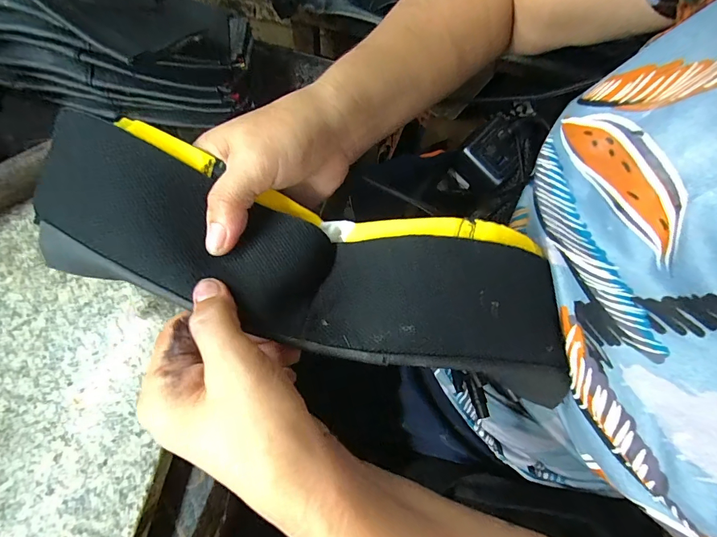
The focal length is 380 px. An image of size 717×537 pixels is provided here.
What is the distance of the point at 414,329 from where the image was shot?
194mm

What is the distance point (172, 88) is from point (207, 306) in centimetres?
22.2

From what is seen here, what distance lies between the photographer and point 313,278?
22.0 cm

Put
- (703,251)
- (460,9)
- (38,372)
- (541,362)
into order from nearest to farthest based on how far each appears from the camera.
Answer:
1. (703,251)
2. (541,362)
3. (38,372)
4. (460,9)

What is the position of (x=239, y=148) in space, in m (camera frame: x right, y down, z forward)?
(-0.063, -0.064, 0.202)

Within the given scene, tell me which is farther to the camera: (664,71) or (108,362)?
(108,362)

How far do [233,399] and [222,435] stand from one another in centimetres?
1.6

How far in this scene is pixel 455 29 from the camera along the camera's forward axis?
268 millimetres

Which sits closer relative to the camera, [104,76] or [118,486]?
[118,486]

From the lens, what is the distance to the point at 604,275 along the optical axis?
217mm

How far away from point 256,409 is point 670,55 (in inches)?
9.86

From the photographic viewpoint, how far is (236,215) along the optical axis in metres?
0.20

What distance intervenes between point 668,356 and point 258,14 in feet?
3.23

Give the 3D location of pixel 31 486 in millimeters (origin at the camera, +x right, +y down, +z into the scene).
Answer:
(-182, 121, 211)

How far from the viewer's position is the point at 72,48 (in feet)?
0.96

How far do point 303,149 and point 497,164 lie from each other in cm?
20.2

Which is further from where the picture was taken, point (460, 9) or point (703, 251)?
point (460, 9)

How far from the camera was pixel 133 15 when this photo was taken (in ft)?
0.95

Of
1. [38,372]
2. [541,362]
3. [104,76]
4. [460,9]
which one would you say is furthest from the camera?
[104,76]

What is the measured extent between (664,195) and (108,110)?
0.41 meters

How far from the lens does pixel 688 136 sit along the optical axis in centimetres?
17.3

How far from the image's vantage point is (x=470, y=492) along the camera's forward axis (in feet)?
1.19

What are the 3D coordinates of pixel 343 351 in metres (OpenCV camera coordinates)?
(-0.007, 0.043, 0.194)
